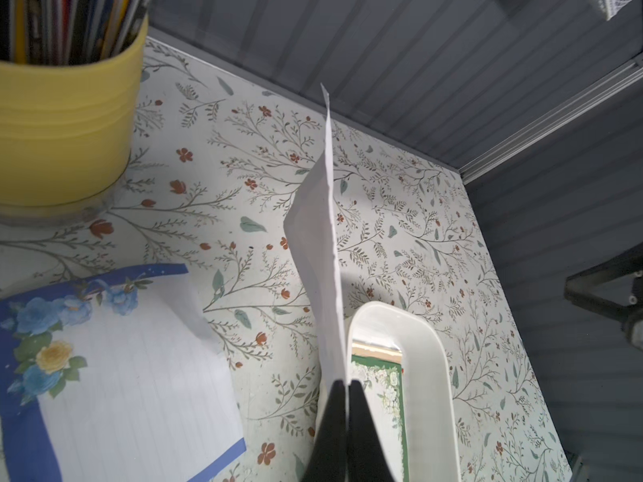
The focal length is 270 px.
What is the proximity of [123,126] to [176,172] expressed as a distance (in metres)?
0.120

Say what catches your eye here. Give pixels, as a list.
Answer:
- stationery paper [319, 250]

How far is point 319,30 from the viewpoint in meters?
0.394

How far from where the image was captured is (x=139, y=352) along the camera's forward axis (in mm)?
224

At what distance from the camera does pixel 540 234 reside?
65.4 centimetres

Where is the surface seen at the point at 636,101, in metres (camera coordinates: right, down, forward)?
(0.681, -0.283, 0.522)

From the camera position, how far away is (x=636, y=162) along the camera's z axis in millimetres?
519

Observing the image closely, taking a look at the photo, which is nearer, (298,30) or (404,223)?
(298,30)

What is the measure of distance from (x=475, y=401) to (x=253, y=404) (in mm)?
388

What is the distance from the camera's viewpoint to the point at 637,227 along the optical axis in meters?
0.513

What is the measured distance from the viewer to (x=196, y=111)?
33.5 centimetres

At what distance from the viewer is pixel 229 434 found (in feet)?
0.770

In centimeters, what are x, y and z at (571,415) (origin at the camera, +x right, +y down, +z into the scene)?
(58.9, 38.6, 58.4)

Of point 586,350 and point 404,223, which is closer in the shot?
point 404,223

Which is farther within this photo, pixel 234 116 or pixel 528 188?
pixel 528 188

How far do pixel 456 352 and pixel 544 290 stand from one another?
386 millimetres

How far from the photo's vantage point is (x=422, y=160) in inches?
25.44

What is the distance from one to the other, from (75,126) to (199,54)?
284mm
